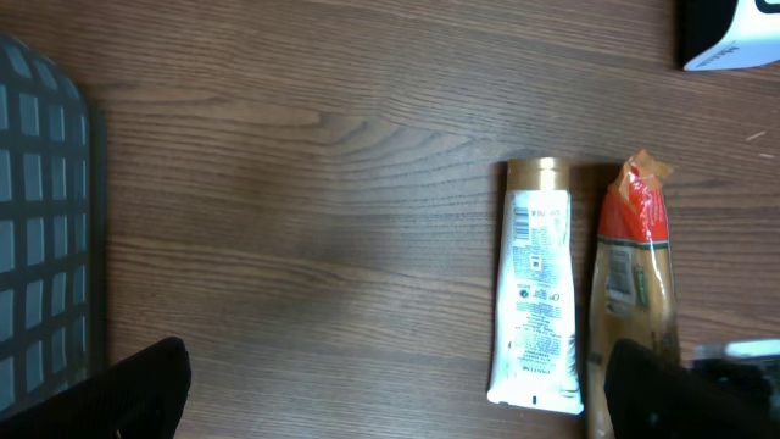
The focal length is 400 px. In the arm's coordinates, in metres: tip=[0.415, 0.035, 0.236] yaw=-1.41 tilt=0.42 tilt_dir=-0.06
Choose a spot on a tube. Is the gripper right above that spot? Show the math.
Tube: at (534, 383)
Going straight down, the gripper lands at: (363, 248)
Error right in the image ≈ 0.139 m
Error up in the image ≈ -0.107 m
Image right, in the arm's axes = (cos(yaw), sin(yaw)) = (cos(-1.41), sin(-1.41)) = (0.160, -0.987)
Image up, in the arm's axes = (-sin(yaw), cos(yaw)) = (0.987, 0.160)
Move = error right × image right + error up × image up = 0.139 × (0.160, -0.987) + (-0.107) × (0.987, 0.160) = (-0.083, -0.154) m
Target = tip + move = (0.415, 0.035) + (-0.083, -0.154) = (0.332, -0.119) m
Distance to move = √((-0.083)² + (-0.154)²) = 0.175 m
Lined up (within 0.02 m)? 0.175 ≥ 0.02, so no
